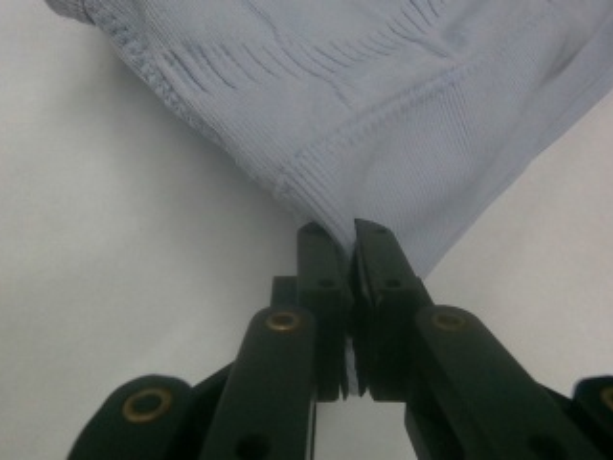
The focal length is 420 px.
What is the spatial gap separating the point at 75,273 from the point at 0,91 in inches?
2.62

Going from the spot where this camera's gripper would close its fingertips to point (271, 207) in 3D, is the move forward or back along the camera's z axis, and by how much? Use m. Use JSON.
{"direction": "forward", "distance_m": 0.033}

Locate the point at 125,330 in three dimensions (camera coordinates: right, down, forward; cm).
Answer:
(-5.5, 3.0, 12.4)

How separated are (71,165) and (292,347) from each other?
10.8cm

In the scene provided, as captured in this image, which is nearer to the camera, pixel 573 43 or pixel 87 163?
pixel 87 163

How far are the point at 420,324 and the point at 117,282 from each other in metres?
0.096

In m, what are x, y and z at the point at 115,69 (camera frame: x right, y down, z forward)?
(-0.068, -0.057, 0.146)

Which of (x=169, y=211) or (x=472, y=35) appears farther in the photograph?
(x=472, y=35)

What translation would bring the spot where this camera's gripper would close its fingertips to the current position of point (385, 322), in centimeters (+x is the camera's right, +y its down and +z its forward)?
(0.6, 1.1, -3.5)

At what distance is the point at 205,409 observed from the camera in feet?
0.207

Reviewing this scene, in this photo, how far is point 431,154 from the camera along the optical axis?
0.522 feet

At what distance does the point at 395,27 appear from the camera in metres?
0.178

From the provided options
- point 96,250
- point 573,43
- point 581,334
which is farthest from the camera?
point 573,43

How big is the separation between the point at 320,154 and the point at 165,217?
56 millimetres

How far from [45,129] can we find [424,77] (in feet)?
0.461

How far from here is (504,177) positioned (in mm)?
180

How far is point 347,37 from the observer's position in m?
0.169

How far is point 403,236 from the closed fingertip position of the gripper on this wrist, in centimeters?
4.2

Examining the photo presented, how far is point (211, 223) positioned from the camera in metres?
0.140

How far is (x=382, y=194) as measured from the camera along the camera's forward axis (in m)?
0.139

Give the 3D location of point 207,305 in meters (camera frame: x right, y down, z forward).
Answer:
(-0.032, 0.024, 0.133)

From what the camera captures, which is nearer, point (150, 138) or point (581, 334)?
point (150, 138)

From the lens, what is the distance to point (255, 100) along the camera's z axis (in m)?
0.128

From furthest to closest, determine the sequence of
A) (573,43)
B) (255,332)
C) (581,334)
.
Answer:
(573,43) > (581,334) > (255,332)

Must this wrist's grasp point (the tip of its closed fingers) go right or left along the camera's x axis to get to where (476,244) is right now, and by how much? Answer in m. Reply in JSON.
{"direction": "right", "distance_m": 0.060}

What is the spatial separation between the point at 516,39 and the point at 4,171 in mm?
211

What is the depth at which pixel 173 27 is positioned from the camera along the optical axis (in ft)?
0.402
